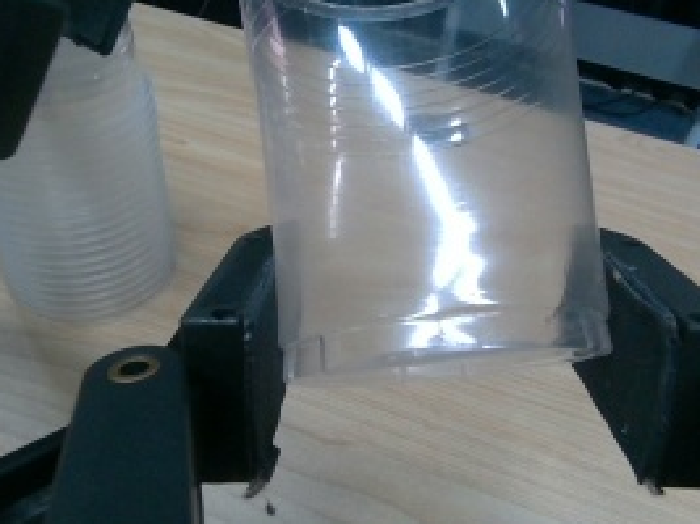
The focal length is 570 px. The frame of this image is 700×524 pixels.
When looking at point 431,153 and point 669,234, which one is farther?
point 669,234

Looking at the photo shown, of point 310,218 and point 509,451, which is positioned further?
point 509,451

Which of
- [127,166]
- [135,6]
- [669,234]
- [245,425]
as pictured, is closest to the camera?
[245,425]

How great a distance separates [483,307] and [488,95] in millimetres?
30

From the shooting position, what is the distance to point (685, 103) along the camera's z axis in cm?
188.5

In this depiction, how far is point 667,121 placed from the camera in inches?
71.81

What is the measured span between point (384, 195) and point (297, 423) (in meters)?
0.159

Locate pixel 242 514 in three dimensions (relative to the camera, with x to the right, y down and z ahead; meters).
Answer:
(-0.035, 0.084, 0.192)

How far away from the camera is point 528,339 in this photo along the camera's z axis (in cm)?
7.6

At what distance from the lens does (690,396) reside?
72 mm

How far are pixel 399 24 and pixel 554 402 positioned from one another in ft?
0.660

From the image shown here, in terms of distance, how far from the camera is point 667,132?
1771 millimetres

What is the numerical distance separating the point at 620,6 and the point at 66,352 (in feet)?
6.811

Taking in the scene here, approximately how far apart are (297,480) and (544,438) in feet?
0.321

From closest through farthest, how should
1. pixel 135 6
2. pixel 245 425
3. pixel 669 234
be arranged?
pixel 245 425 → pixel 669 234 → pixel 135 6

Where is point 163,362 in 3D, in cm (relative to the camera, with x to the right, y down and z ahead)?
(-2.2, 1.2, 7.0)

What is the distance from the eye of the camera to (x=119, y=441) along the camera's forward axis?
0.057m

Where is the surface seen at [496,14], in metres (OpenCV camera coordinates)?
(0.021, -0.035, 0.078)

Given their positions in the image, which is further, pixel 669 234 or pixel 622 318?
pixel 669 234

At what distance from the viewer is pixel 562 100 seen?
0.082 meters

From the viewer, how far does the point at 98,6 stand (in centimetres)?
13.5

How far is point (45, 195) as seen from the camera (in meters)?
0.200
